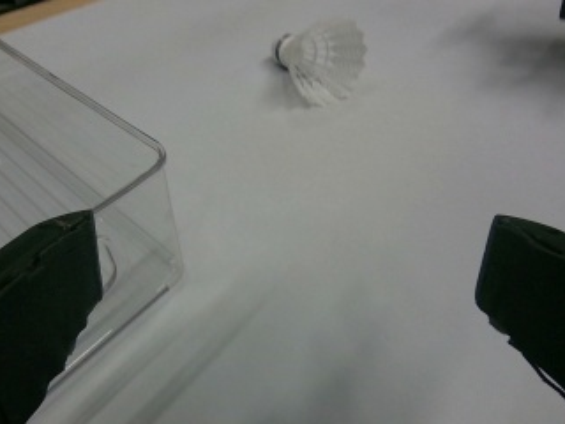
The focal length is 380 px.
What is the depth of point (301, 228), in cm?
21.4
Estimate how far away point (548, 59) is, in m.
0.35
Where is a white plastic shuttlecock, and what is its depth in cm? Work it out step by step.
Location: (322, 53)
Edge pixels: (289, 75), (366, 48)
Size in the image = sqrt((366 - 289)**2 + (75 - 48)**2) = 82 px
Physical size ~ 6.0 cm
Depth = focal length * physical size / size in the image = 380 * 6.0 / 82 = 27.8 cm
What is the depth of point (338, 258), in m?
0.20
